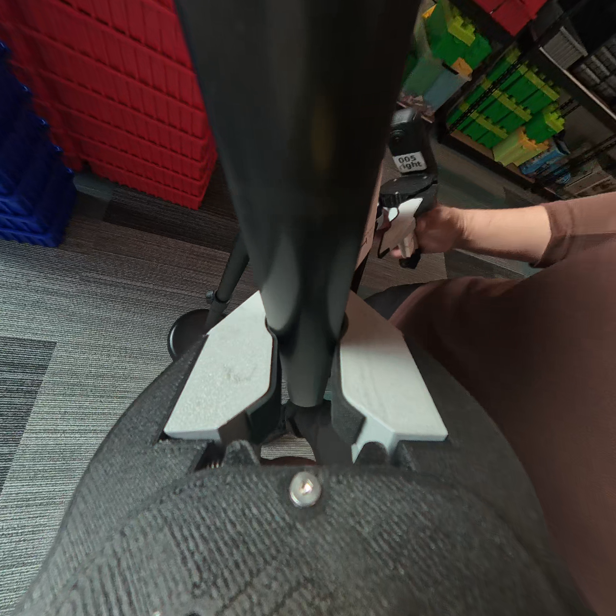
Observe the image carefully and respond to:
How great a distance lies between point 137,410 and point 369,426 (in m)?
0.061

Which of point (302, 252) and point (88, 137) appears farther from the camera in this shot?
point (88, 137)

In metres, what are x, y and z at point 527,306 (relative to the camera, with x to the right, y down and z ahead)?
(0.200, -0.001, 0.236)

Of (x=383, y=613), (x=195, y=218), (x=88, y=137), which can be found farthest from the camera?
(x=195, y=218)

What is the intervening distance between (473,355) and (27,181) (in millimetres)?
1077

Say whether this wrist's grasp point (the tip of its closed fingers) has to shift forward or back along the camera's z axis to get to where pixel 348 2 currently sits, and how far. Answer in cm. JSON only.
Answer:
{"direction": "back", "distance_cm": 12.3}

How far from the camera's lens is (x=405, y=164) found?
361mm

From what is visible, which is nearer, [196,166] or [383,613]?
[383,613]

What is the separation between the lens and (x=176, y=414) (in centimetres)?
6.7

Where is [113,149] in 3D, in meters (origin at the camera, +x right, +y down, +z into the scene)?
(-0.655, -0.534, 0.870)

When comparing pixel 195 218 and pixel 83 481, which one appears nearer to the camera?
pixel 83 481

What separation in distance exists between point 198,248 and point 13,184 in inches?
20.70

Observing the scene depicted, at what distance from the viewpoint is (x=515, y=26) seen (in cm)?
144.2

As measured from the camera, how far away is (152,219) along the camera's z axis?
1.046 meters

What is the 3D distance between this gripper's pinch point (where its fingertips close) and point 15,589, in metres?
1.156

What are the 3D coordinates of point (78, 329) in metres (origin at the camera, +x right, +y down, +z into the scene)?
(-0.758, 0.069, 0.853)

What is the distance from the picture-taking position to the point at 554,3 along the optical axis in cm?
152.7

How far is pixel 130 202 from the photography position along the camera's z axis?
1029 millimetres

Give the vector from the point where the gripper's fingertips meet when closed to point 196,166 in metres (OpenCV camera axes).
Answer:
(-0.385, -0.477, 0.743)

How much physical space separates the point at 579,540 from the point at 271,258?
0.250m

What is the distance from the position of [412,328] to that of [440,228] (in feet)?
0.491

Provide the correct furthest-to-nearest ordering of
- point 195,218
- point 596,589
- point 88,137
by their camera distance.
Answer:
point 195,218 > point 88,137 > point 596,589

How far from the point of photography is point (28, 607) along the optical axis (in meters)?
0.040

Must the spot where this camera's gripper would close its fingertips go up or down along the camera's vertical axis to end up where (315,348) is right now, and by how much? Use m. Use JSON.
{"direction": "down", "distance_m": 0.029}

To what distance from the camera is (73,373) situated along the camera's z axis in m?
0.818

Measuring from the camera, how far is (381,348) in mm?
88

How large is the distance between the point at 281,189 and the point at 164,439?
0.063 metres
